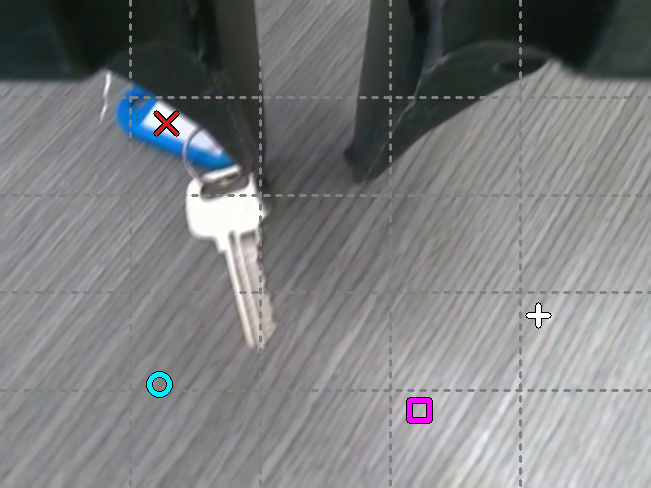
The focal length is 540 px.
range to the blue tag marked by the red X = 6 in
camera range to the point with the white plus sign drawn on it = 5 in
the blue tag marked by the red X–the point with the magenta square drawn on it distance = 4 in
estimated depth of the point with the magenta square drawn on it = 5 in
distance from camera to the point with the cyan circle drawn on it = 5 in
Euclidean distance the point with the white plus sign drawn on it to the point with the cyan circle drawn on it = 4 in
